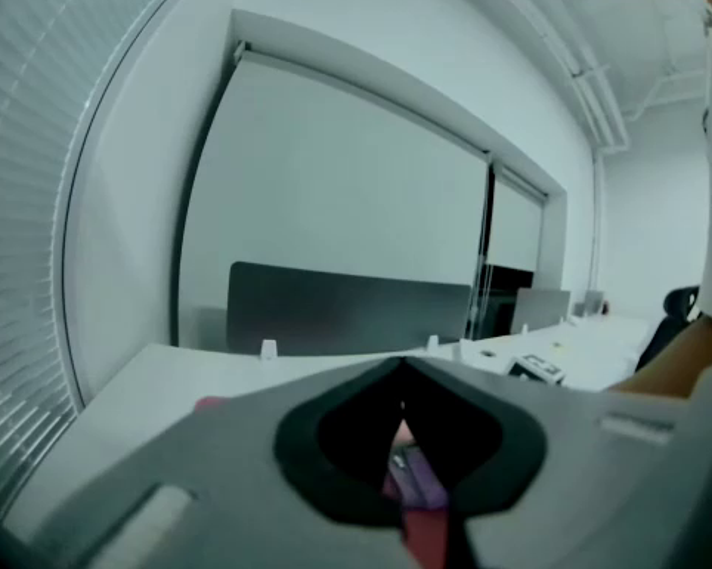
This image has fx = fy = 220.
What's the camera depth reading for pixel (x=469, y=352) (centimetres)? Format: JSON
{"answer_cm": 76}
Ranking pixel (x=247, y=265) and pixel (x=387, y=216) by distance from the camera, which comes out farther? Format: JSON
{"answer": "pixel (x=387, y=216)"}
So how far away from us is pixel (x=294, y=337) in this picture (centimetres)? Format: JSON
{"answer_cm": 63}
